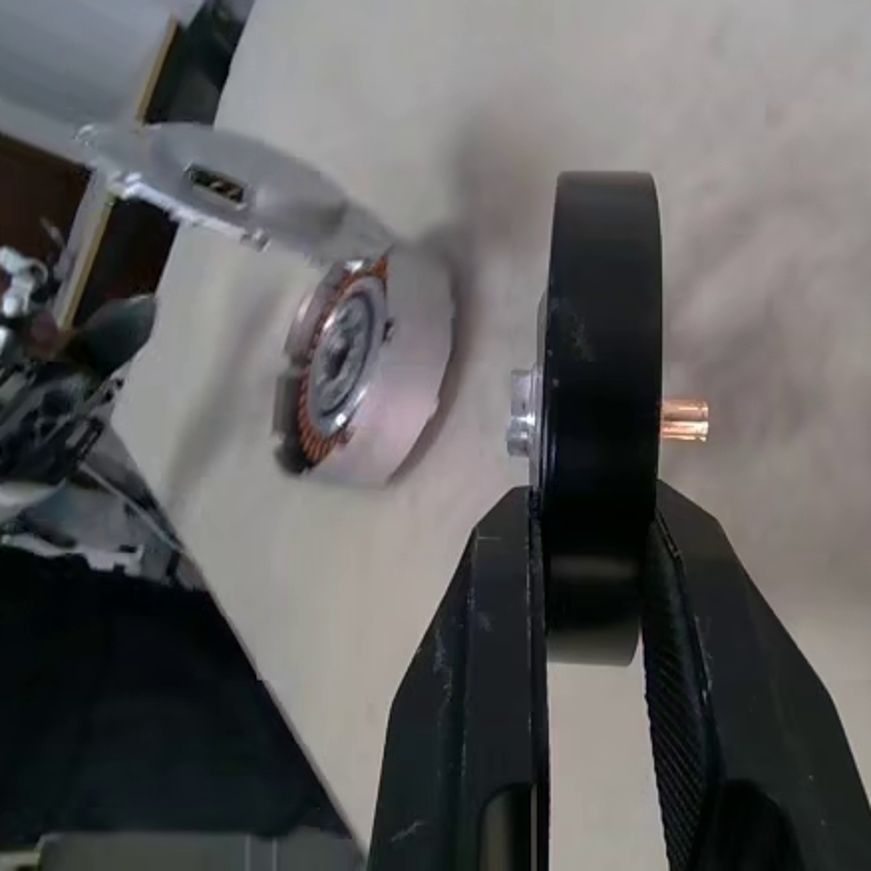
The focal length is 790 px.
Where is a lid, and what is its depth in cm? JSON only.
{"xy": [207, 175], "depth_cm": 22.1}
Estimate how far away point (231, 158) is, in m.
0.23
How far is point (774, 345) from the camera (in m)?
0.16
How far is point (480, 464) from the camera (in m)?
0.24
